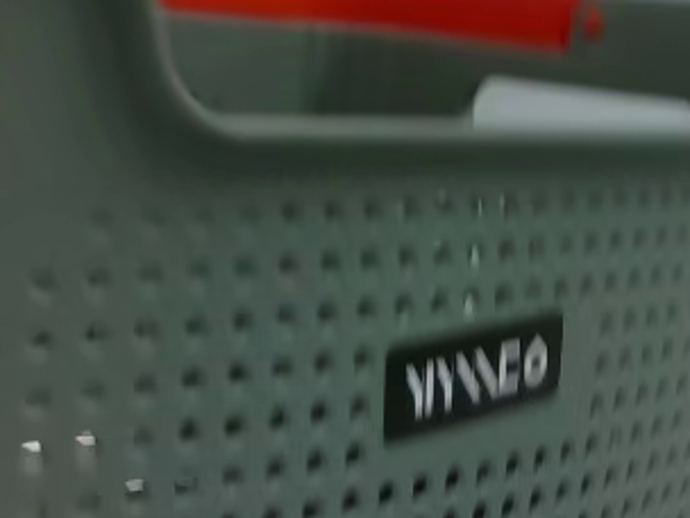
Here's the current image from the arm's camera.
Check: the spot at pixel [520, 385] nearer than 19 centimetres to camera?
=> nope
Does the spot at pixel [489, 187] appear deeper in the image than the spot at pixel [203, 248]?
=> yep
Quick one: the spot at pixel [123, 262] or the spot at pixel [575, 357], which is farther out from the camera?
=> the spot at pixel [575, 357]
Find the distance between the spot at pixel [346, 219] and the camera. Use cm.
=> 27.5 centimetres
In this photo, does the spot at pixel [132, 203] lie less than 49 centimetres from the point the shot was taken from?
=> yep
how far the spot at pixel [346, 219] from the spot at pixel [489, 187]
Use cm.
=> 4.0 centimetres
